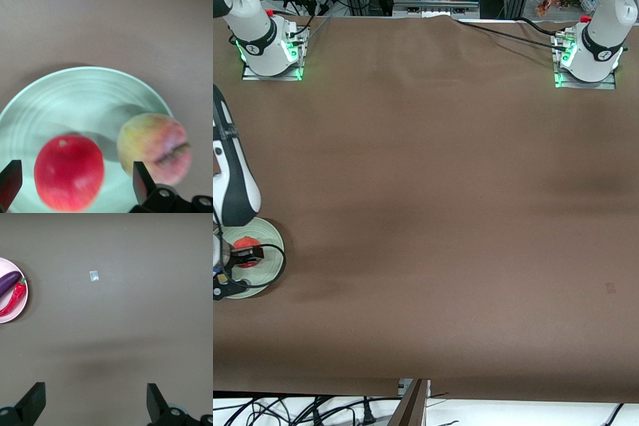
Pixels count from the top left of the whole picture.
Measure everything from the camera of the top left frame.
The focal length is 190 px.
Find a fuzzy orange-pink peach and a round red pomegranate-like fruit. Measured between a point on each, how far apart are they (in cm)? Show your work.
Fuzzy orange-pink peach: pixel (155, 147), depth ≈ 18.4 cm
Round red pomegranate-like fruit: pixel (69, 172), depth ≈ 16.5 cm
Offset in the image plane ≈ 8.3 cm
Depth offset = 18.4 - 16.5 = 1.9 cm
Total distance = √(offset in the image plane² + depth offset²) = √(8.3² + 1.9²) = 8.5 cm
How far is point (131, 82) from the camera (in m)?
0.21
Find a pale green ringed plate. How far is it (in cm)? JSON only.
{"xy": [56, 96], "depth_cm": 22.0}
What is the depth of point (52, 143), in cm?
19.1
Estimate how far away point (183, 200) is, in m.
0.11
